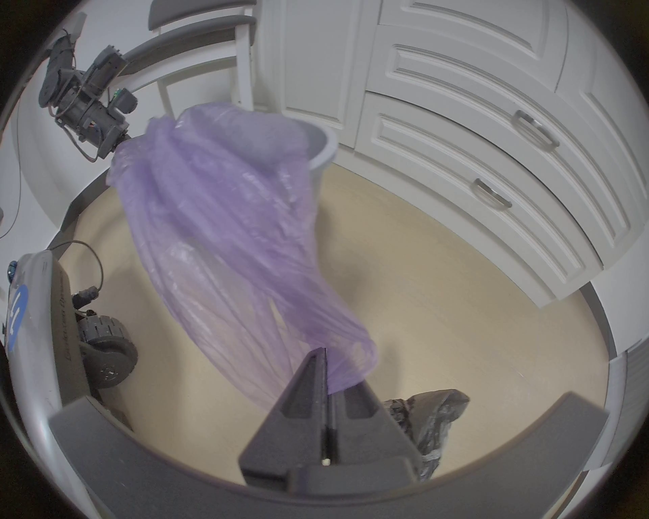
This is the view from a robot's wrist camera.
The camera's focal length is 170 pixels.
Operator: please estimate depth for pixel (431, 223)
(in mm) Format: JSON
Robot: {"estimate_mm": 454}
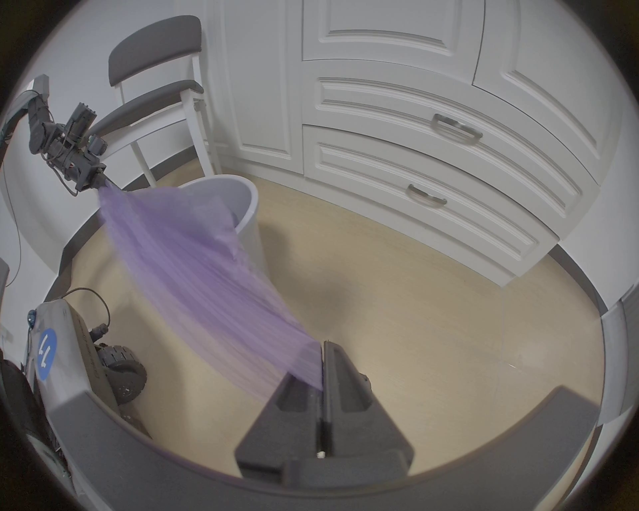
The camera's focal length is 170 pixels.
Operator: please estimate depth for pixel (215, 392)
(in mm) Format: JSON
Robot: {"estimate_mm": 255}
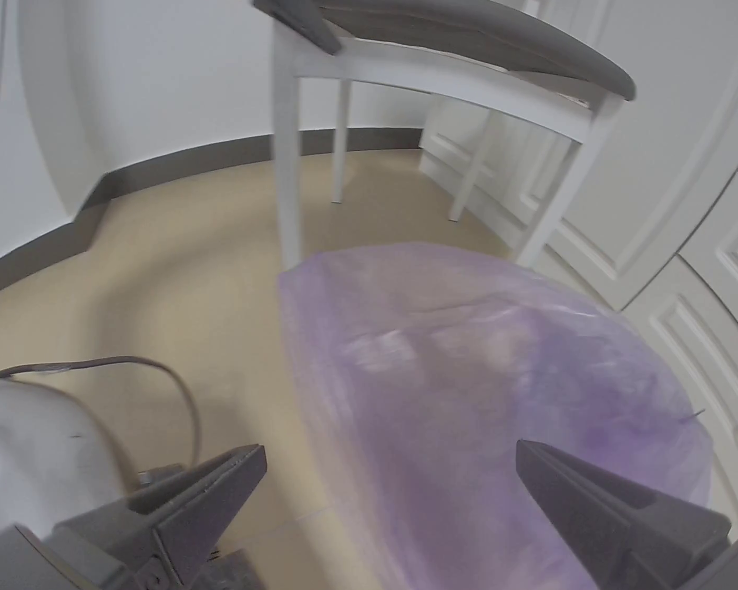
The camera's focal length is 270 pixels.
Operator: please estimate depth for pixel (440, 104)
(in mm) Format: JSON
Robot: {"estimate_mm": 730}
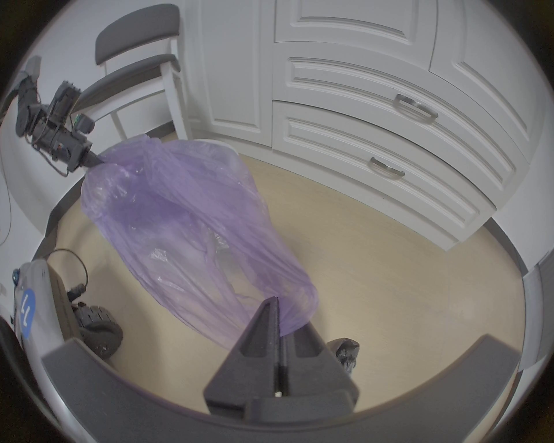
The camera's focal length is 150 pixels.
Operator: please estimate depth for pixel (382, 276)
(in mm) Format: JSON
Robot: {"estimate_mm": 334}
